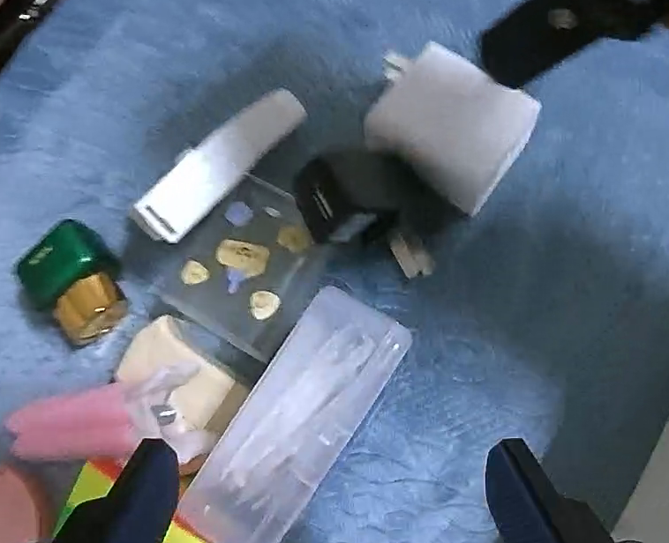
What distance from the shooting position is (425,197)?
0.226m

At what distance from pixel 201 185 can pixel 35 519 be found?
0.530ft

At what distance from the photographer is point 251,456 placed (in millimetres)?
154

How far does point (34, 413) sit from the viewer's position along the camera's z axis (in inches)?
7.56

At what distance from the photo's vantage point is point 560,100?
0.768ft

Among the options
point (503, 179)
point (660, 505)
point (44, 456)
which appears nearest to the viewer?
point (660, 505)

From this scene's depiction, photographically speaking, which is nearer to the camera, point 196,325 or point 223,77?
point 196,325

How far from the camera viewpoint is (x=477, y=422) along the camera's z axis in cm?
20.0

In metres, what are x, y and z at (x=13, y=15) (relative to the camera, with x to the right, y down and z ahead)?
(-0.487, -0.403, 0.661)

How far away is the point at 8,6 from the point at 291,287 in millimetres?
780

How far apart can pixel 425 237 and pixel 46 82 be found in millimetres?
231

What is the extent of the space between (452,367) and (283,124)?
0.119 meters

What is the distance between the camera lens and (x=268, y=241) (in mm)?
201

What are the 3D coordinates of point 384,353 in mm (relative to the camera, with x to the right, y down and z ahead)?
(15, 24, 157)

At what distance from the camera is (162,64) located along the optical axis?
0.262 metres

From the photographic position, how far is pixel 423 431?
0.202 metres

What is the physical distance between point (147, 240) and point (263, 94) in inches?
3.45

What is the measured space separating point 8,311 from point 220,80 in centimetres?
15.6

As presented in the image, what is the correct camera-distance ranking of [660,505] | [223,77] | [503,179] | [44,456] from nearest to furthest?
1. [660,505]
2. [44,456]
3. [503,179]
4. [223,77]

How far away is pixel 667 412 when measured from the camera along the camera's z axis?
0.192 metres

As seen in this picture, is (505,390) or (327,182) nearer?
(327,182)

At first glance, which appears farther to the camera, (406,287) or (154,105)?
(154,105)

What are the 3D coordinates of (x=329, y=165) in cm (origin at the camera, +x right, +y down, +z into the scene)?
(-0.2, -3.6, 18.0)
